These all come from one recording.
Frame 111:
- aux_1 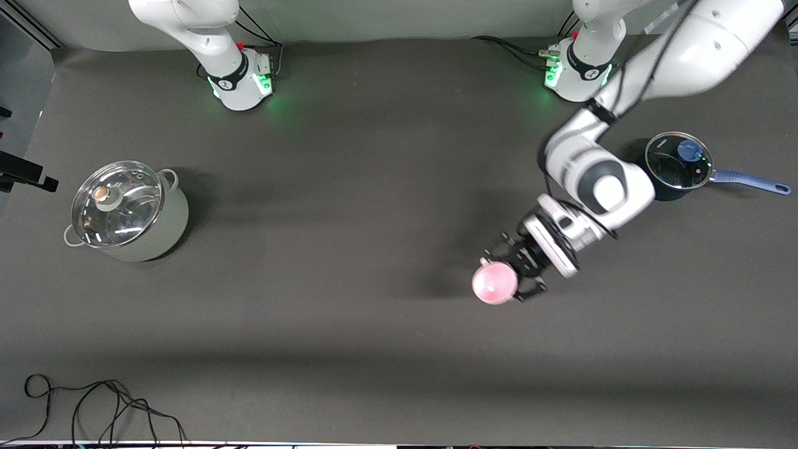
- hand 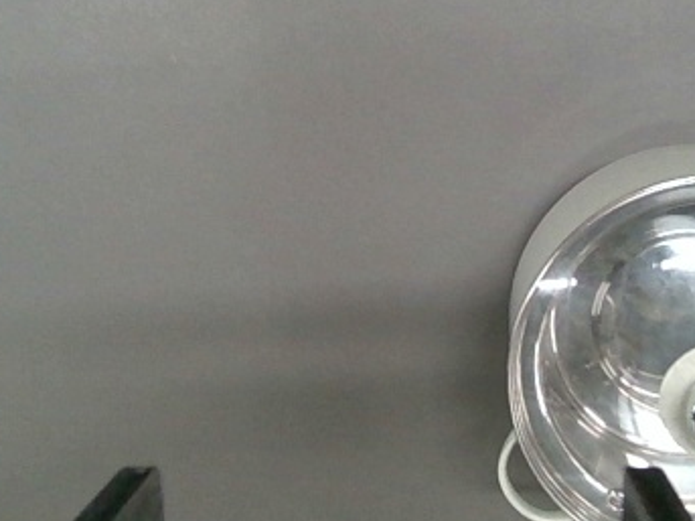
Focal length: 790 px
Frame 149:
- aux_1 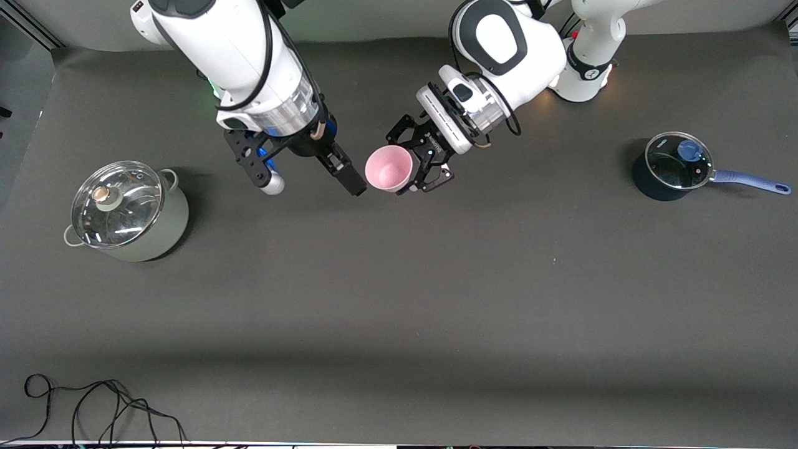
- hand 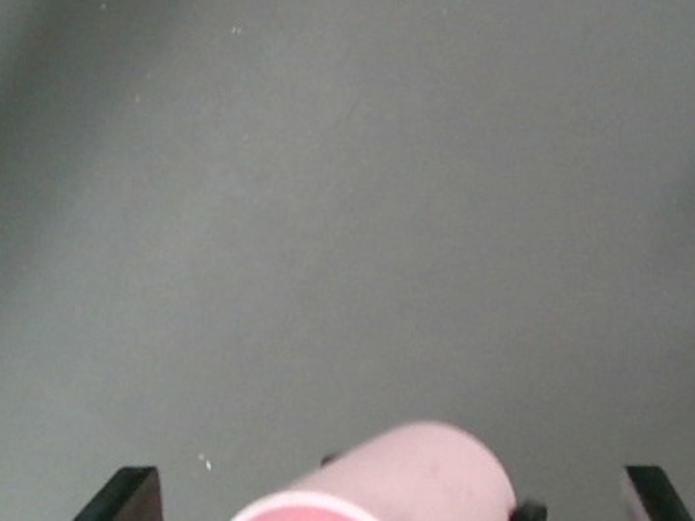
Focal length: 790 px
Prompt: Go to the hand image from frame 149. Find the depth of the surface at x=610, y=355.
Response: 24.2 inches.

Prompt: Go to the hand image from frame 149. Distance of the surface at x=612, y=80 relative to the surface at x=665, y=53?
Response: 1.6 inches.

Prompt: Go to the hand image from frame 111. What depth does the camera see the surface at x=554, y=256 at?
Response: 17.7 inches.

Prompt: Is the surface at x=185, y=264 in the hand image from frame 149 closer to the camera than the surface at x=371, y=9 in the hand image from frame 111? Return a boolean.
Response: False

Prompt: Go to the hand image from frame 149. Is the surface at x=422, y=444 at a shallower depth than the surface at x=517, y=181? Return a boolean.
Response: True

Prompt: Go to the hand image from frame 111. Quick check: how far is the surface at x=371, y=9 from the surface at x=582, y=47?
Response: 6.1 inches.

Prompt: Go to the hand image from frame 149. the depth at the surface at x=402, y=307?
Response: 25.4 inches.

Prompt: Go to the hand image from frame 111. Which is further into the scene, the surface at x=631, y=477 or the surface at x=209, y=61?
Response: The surface at x=209, y=61.

